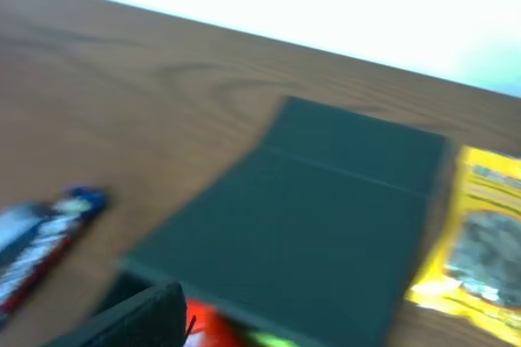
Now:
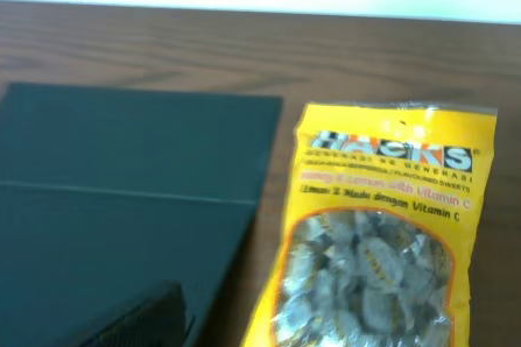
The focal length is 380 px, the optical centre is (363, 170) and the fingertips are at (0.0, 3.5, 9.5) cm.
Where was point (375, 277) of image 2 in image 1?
[503, 251]
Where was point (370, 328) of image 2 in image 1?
[495, 276]
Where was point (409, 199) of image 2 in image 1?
out of view
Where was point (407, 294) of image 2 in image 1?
out of view
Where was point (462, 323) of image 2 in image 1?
out of view
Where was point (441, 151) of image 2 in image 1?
out of view
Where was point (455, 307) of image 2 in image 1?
out of view
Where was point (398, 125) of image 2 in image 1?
out of view
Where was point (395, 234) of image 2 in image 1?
[518, 231]
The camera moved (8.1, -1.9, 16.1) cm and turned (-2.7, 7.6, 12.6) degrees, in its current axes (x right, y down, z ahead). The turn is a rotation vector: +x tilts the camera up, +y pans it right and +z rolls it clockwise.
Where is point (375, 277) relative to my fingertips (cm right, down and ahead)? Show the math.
Same point in image 1: (503, 251)
Lens distortion: small
Corrected for the turn = (503, 251) rotated by (2.7, -7.6, -12.6) degrees = (459, 204)
Parallax in x = 459 − 375 = 84 px
Pixels from centre = 459 − 363 = 96 px
Depth = (focal length × move right − pixels from centre × move ahead) ÷ parallax = (380 × 8.1 − 96 × 16.1) ÷ 84 = (3078 − 1545.6) ÷ 84 = 1532.4 ÷ 84 = 18.2 cm
Right of the camera = (x − centre x) × depth ÷ focal length = (375 − 363) × 18.2 ÷ 380 = 0.6 cm
Down from the camera = (y − centre y) × depth ÷ focal length = (277 − 170) × 18.2 ÷ 380 = 5.1 cm
From the fingertips = (right, down, depth) − fingertips = (0.6, 5.1, 18.2) − (0.0, 3.5, 9.5) = (0.6, 1.6, 8.7) cm
If I closed now, would that point be between the fingertips? no
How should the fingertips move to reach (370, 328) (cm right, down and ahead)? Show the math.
Same point in image 1: (495, 276)
Lens distortion: small
Corrected for the turn = (495, 276) rotated by (2.7, -7.6, -12.6) degrees = (457, 229)
Parallax in y = 229 − 328 = -99 px
Pixels from centre = 229 − 170 = 59 px
Depth = (focal length × move down − pixels from centre × move ahead) ÷ parallax = (380 × (-1.9) − 59 × 16.1) ÷ (-99) = (-722 − 949.9) ÷ (-99) = -1671.9 ÷ (-99) = 16.9 cm
Right of the camera = (x − centre x) × depth ÷ focal length = (370 − 363) × 16.9 ÷ 380 = 0.3 cm
Down from the camera = (y − centre y) × depth ÷ focal length = (328 − 170) × 16.9 ÷ 380 = 7.0 cm
From the fingertips = (right, down, depth) − fingertips = (0.3, 7.0, 16.9) − (0.0, 3.5, 9.5) = (0.3, 3.5, 7.4) cm
If I closed now, would that point be between the fingertips? no
